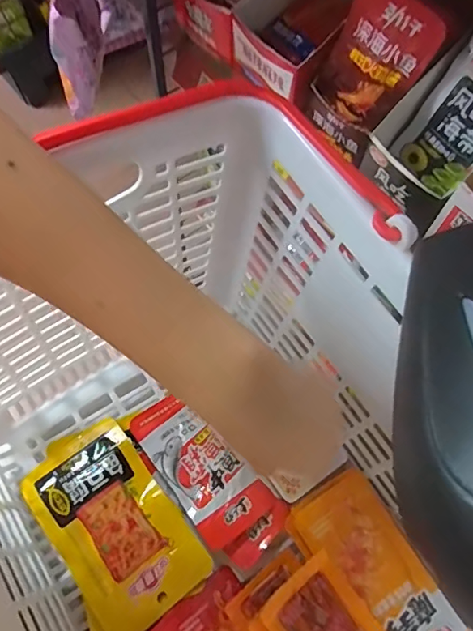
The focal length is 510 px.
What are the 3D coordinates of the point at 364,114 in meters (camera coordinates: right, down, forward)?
(0.101, -0.158, 0.403)

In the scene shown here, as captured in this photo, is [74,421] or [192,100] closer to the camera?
[192,100]

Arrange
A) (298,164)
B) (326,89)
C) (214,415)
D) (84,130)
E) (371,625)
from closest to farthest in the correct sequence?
(214,415) → (84,130) → (298,164) → (371,625) → (326,89)

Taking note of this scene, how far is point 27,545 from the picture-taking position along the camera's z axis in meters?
0.37

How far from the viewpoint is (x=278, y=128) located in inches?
12.65

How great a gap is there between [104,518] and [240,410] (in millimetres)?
207

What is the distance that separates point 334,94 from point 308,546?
1.155 ft

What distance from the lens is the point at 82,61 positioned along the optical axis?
44.1 centimetres

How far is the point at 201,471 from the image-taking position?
42.3cm

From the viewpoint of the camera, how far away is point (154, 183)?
34.0 cm

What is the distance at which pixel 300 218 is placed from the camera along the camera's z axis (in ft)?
1.14

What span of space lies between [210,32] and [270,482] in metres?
0.40

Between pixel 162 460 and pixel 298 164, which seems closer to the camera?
pixel 298 164

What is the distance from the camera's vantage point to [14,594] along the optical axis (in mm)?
318

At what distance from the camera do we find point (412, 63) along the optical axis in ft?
1.19

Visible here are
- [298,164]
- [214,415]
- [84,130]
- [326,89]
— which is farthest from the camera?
[326,89]

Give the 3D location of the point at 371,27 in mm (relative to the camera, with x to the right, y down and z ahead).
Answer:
(97, -206, 367)

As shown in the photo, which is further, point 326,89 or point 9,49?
point 9,49

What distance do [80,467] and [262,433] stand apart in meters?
0.22

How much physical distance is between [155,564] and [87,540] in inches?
2.16

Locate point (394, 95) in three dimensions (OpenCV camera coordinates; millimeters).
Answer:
(118, -164, 381)

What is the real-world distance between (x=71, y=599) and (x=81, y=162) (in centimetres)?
31.6

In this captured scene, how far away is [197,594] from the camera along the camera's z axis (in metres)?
0.39
